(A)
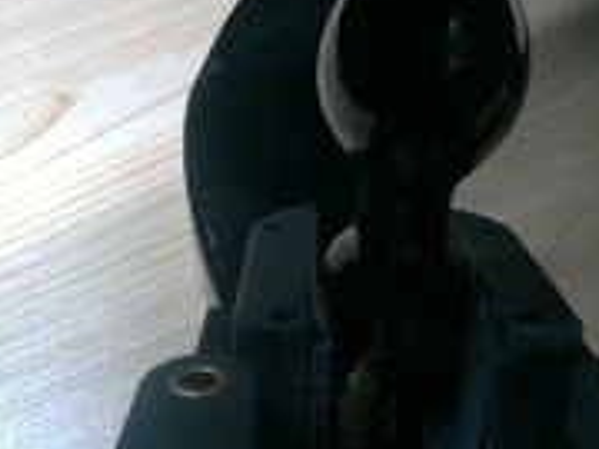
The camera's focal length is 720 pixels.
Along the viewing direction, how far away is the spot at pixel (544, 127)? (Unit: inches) Around 6.7 inches.
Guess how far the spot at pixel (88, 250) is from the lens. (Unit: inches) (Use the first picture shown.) Around 5.9 inches.
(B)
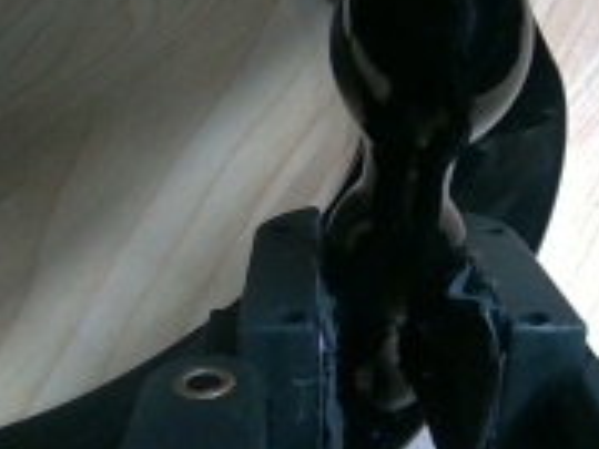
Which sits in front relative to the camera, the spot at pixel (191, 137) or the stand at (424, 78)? The stand at (424, 78).
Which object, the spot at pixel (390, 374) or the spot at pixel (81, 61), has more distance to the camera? The spot at pixel (81, 61).
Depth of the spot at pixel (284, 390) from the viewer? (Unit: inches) Around 3.1 inches.
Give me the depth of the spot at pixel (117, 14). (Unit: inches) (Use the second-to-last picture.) Around 7.9 inches.
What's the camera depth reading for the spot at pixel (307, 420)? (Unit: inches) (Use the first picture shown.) Around 3.2 inches.
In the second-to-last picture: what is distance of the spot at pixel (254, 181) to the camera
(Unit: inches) Around 5.3 inches.
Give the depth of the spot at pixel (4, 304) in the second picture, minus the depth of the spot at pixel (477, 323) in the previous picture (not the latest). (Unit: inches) 2.1 inches.
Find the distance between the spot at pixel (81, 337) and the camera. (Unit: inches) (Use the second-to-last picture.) Around 5.3 inches.
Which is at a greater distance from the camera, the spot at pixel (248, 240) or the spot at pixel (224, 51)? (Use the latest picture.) The spot at pixel (224, 51).
